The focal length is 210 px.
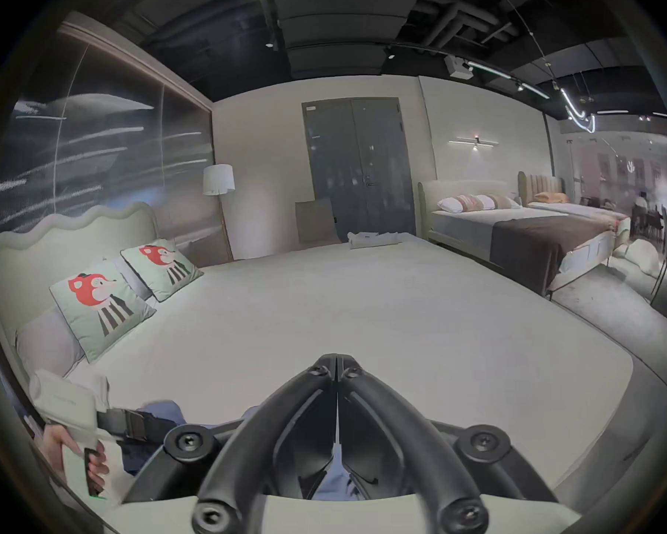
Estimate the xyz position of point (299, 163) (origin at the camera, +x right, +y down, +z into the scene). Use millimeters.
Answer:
(-475, -1425, 2675)

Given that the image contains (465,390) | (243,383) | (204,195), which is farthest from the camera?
(204,195)

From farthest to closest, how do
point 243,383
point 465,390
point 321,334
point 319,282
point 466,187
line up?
point 466,187 → point 319,282 → point 321,334 → point 243,383 → point 465,390

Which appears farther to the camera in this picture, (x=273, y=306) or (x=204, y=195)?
(x=204, y=195)

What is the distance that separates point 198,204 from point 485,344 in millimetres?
2813

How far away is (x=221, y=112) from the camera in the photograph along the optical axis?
2.339m

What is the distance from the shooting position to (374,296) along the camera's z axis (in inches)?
24.36

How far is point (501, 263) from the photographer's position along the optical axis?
4.657 feet

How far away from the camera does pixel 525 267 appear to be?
1.136 meters

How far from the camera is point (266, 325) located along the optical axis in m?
0.551

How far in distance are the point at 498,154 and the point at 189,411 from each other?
457.6cm

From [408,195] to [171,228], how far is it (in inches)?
119.82

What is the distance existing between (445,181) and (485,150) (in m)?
1.149

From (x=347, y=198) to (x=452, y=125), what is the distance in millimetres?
2171

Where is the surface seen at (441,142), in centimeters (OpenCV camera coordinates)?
(166.6, -194.1, 261.1)

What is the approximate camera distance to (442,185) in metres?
2.665

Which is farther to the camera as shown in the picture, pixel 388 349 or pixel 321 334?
pixel 321 334

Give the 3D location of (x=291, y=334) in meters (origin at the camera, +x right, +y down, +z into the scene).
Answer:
(-0.105, 0.165, 0.495)

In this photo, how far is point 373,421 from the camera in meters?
0.062

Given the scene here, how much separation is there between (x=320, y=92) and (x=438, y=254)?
2.945m

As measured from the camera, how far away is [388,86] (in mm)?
2337

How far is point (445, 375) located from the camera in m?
0.294

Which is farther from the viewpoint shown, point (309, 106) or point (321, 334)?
point (309, 106)
